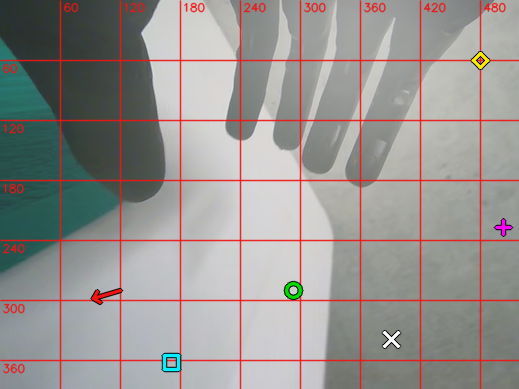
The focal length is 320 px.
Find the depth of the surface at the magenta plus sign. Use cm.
52.7 centimeters.
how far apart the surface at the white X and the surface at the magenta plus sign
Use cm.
32.1 centimeters.
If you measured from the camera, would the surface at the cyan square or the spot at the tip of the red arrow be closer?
The spot at the tip of the red arrow.
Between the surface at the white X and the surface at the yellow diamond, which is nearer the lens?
The surface at the yellow diamond.
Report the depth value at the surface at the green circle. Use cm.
33.9 centimeters.
